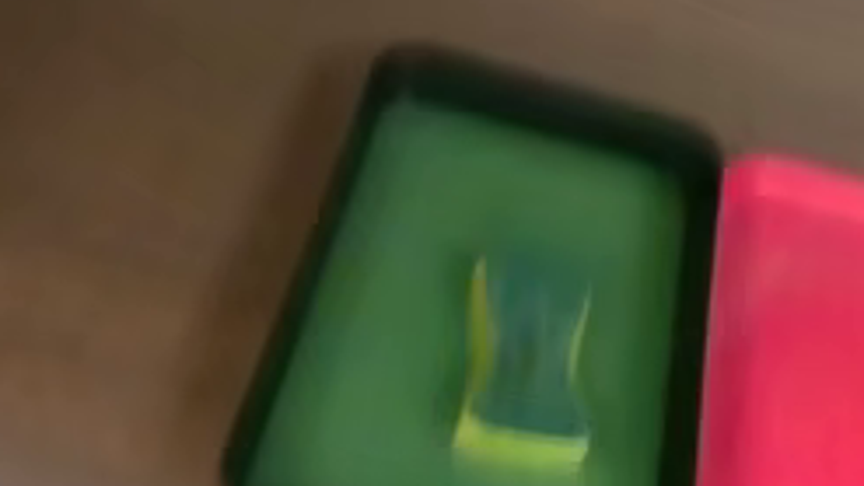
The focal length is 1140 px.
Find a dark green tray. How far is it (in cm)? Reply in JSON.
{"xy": [491, 159], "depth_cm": 60.0}
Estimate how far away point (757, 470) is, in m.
0.521
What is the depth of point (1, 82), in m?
0.566
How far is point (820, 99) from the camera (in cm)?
70.4
